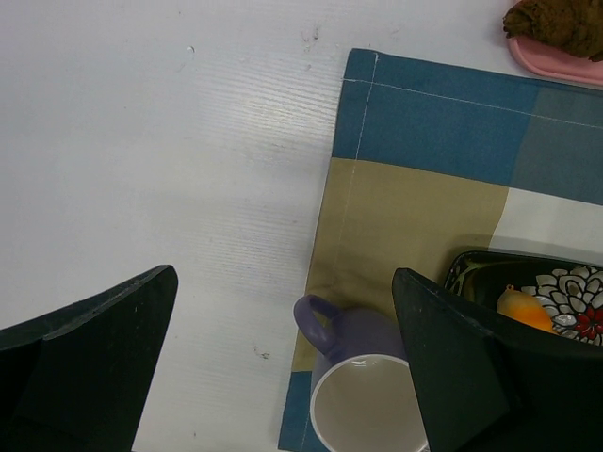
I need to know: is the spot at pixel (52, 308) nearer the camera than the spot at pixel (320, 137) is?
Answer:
No
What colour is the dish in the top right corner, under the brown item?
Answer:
Pink
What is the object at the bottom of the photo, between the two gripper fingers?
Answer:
It is a purple mug with a pale inside.
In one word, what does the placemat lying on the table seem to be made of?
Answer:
Fabric
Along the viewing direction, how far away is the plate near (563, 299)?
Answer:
Roughly 30.1cm
